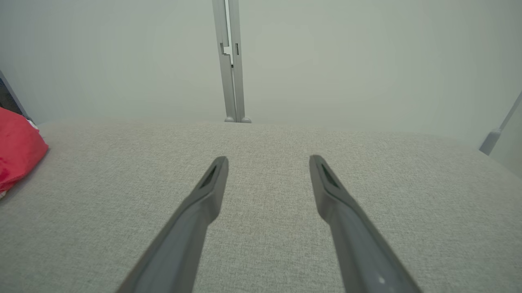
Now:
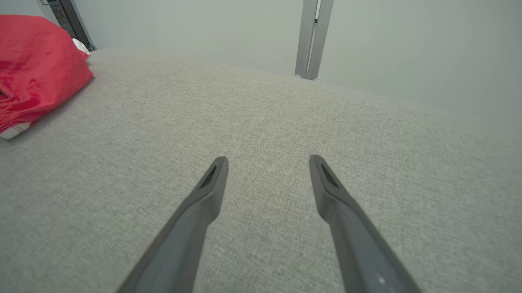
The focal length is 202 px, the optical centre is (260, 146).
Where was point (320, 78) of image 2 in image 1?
[248, 117]
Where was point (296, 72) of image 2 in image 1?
[227, 115]
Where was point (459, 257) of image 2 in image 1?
[293, 203]
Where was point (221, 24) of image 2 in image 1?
[156, 86]
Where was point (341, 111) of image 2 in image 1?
[242, 141]
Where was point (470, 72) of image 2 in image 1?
[344, 96]
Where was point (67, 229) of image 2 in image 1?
[60, 246]
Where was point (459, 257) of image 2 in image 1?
[292, 203]
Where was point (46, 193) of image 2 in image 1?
[37, 231]
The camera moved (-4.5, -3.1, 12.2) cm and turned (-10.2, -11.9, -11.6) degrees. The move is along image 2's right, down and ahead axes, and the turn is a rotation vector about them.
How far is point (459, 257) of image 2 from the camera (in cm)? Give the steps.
Match in image 1: (292, 203)
Lens distortion: too large to triangulate
Estimated depth ≈ 11.9 cm
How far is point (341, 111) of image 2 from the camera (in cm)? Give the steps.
Match in image 1: (242, 141)
Lens distortion: small
With the camera's turn undone = (242, 141) rotated by (10.2, 11.9, 11.6) degrees = (289, 105)
Parallax in x = 289 − 341 = -52 px
Pixels from centre = 289 − 260 = 29 px
Depth = (focal length × move right − pixels from centre × move ahead) ÷ parallax = (202 × (-4.5) − 29 × 12.2) ÷ (-52) = (-909 − 353.8) ÷ (-52) = -1262.8 ÷ (-52) = 24.3 cm
